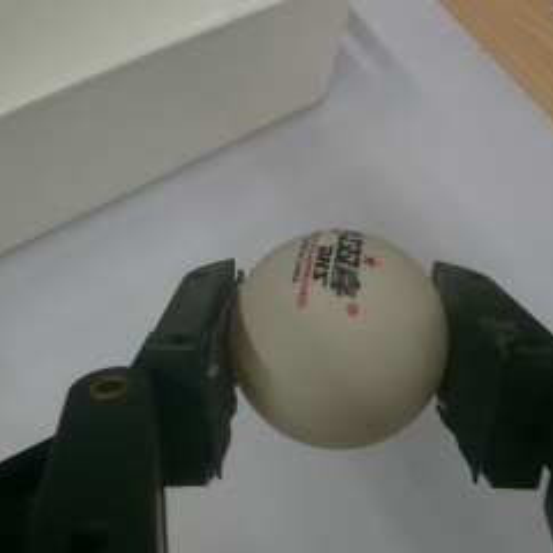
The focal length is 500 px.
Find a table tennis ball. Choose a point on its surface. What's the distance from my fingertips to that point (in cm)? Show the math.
Where the fingertips would meet: pixel (322, 305), depth ≈ 11.2 cm
Table tennis ball: pixel (339, 316), depth ≈ 8.1 cm
Ahead = object depth − fingertip depth = 8.1 − 11.2 = -3.1 cm
Right of the fingertips ≈ 0.0 cm
Down from the fingertips ≈ 0.0 cm
Straight-line distance = √(ahead² + right² + down²) = √((-3.1)² + 0.0² + 0.0²) = 3.1 cm
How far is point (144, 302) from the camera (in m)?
0.257
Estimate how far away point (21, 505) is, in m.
0.065
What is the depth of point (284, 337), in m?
0.083
